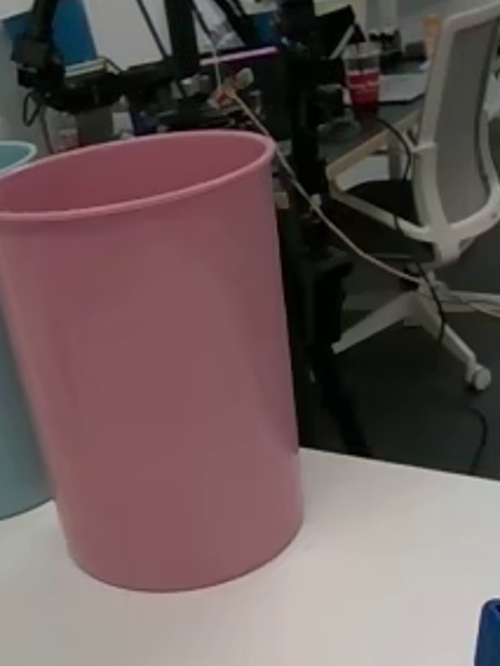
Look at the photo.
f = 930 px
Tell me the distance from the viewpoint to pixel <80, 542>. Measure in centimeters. Pixel <80, 542> sits about 52.2cm away.
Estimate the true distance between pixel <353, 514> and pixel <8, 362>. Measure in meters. Roughly 0.230m in a straight line.
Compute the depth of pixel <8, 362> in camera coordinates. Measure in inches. The depth is 22.2in.
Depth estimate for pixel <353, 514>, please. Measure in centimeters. Depth: 55.8cm.
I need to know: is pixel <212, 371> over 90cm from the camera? no
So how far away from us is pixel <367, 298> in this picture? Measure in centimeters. The depth is 291.3cm.
